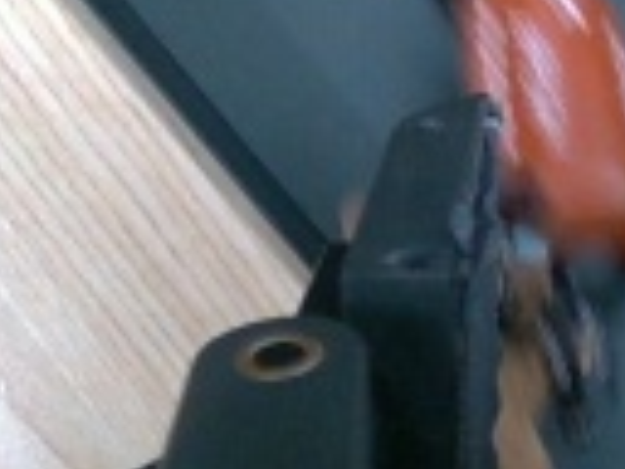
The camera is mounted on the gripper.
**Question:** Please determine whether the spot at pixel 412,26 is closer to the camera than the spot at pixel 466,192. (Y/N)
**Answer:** N

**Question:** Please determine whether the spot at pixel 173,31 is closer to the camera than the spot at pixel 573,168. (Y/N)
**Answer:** N

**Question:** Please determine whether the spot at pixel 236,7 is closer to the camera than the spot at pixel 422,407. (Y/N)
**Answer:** N

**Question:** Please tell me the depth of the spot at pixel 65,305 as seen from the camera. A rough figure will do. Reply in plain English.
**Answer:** The depth is 185 mm.

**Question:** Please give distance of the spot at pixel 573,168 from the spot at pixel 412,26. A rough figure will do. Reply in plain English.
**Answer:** Looks like 40 mm.

